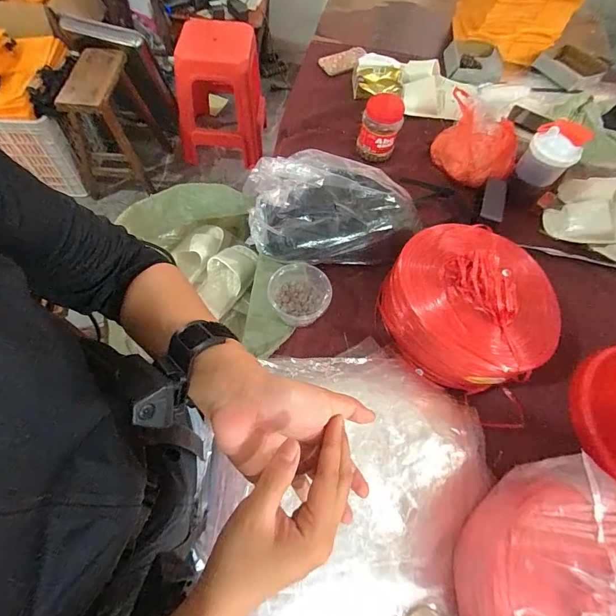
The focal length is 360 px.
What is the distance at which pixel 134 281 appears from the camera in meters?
0.33

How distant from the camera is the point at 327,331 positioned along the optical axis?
71.2 centimetres

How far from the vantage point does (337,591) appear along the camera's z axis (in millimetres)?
514

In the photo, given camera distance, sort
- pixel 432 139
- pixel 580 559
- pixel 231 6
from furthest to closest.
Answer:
1. pixel 231 6
2. pixel 432 139
3. pixel 580 559

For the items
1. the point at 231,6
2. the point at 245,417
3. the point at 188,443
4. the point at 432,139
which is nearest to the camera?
the point at 245,417

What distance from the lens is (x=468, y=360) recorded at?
1.903 ft

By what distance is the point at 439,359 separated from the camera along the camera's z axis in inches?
24.42

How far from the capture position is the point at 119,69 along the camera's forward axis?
1187 mm

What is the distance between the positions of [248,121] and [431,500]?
4.751 ft

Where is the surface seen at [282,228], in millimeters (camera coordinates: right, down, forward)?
(-52, -158, 696)

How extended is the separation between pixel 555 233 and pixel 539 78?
53.7cm

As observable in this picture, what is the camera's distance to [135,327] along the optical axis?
32.6 cm

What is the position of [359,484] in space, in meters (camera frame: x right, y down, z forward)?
(0.043, 0.149, 0.321)

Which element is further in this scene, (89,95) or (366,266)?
(89,95)

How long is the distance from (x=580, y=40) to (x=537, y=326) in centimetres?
124.5

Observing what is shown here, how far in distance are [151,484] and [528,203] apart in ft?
2.96

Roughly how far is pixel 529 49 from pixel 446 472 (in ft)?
3.98

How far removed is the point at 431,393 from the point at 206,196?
2.001 feet

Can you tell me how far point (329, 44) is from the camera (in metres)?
1.05

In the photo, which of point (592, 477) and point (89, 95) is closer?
point (592, 477)

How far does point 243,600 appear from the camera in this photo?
9.27 inches

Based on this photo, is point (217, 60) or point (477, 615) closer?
point (477, 615)

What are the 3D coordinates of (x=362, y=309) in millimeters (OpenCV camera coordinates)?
(104, -1, 721)
